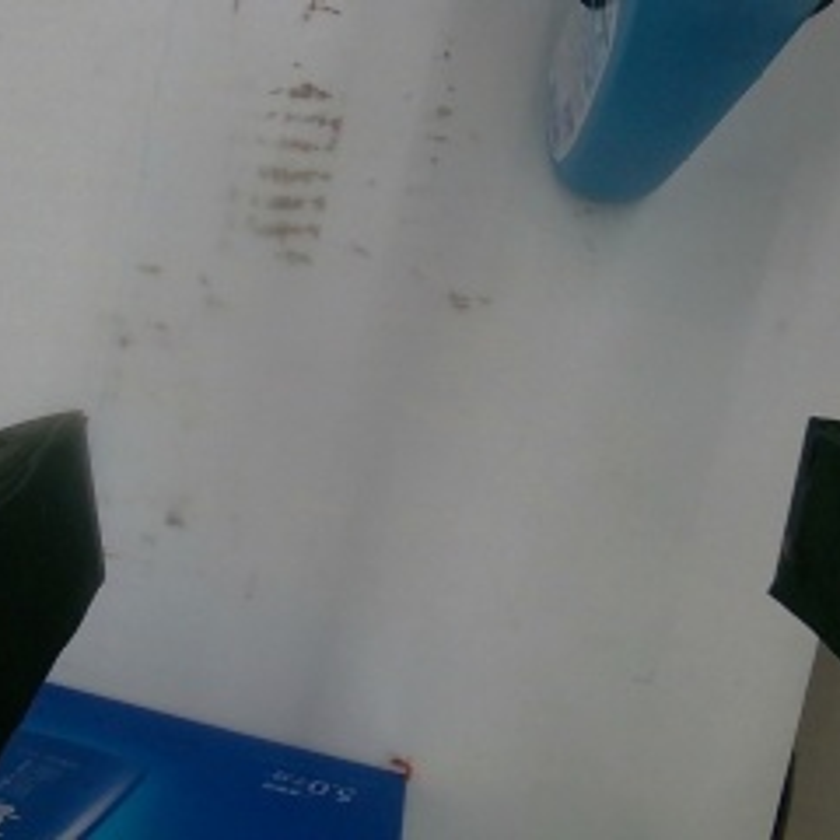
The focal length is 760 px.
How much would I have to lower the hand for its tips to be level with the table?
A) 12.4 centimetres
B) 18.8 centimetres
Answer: B) 18.8 centimetres
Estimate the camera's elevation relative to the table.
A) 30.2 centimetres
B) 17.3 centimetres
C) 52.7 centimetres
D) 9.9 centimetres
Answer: A) 30.2 centimetres
